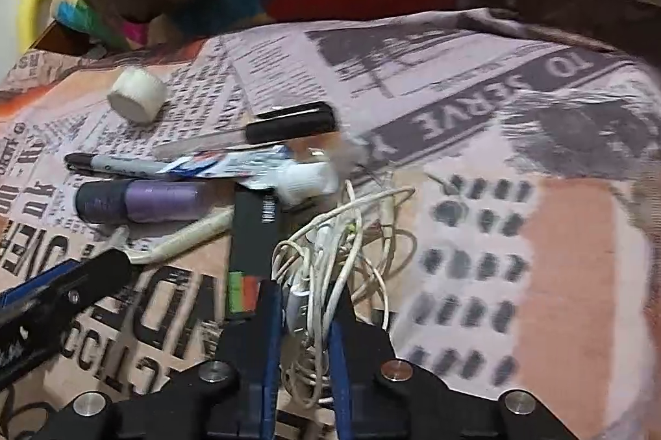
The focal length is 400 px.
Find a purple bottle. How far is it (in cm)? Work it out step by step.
Location: (104, 201)
Opposite edges: (143, 179), (145, 222)
Apparent size = sqrt((145 - 143)^2 + (222 - 179)^2) = 43 px
Real size: about 2.2 cm
Distance from the camera = focal length * real size / apparent size = 400 * 2.2 / 43 = 20.5 cm
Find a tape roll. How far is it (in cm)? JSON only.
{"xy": [137, 95], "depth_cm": 24.0}
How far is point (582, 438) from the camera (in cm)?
9.0
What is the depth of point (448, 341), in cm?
12.9
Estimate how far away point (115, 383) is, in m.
0.168
